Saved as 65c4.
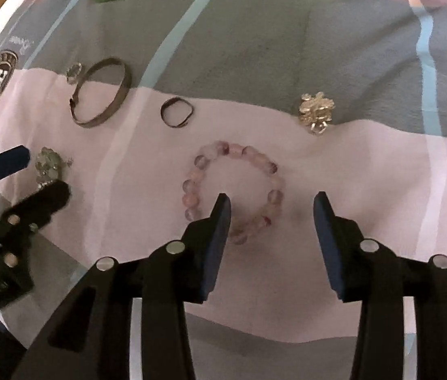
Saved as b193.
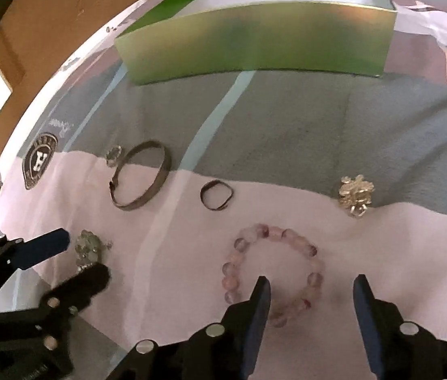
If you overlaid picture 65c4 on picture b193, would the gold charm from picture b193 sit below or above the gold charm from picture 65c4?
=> below
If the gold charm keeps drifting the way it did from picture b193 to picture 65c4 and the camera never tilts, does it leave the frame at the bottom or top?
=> top
